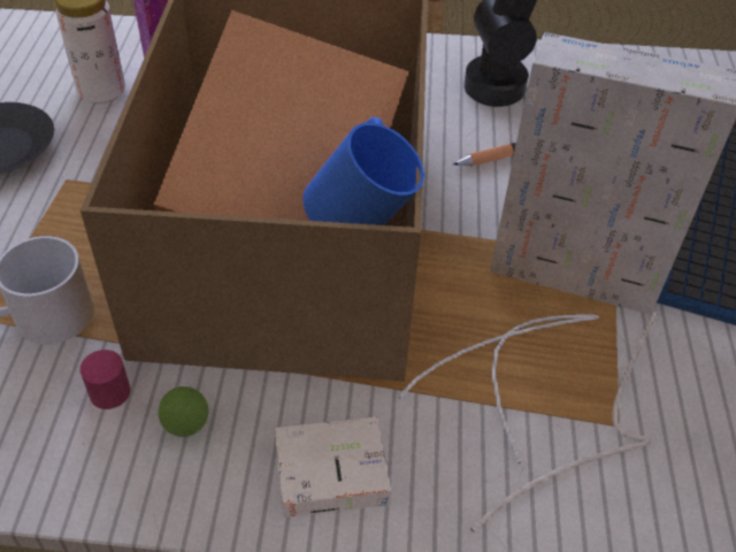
### At what distance from the camera does the cylinder near (105, 378) appear?
Measured from the camera, the cylinder near (105, 378) is 33.0 inches away.

### How far is the spot at (23, 321) from me, looking through this camera?
From the viewpoint of this photo, the spot at (23, 321) is 35.2 inches away.

### Judging from the image, how far is the cylinder near (105, 378) from the spot at (396, 234)?
Measured in 3D, the distance from the cylinder near (105, 378) to the spot at (396, 234) is 13.0 inches.

### What margin of depth does the spot at (482, 69) have over the spot at (536, 244)?
The extra depth of the spot at (482, 69) over the spot at (536, 244) is 10.4 inches.

### From where the camera stands, is the spot at (285, 182) or the spot at (396, 234) closer?
Between the spot at (285, 182) and the spot at (396, 234), the one more in the foreground is the spot at (396, 234).

